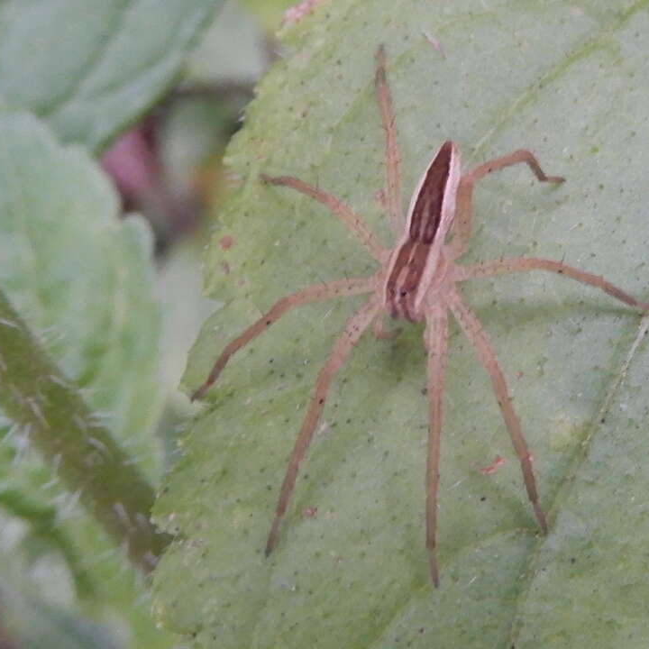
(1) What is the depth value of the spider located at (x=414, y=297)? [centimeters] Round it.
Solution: ~8 cm.
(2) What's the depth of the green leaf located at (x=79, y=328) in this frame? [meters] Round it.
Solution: ~0.09 m.
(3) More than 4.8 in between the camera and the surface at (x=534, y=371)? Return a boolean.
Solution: False
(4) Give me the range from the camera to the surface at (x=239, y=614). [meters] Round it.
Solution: ~0.07 m.
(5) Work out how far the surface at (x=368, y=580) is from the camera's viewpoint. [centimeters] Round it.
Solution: ~7 cm.
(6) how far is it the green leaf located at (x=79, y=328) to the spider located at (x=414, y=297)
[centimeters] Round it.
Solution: ~2 cm.
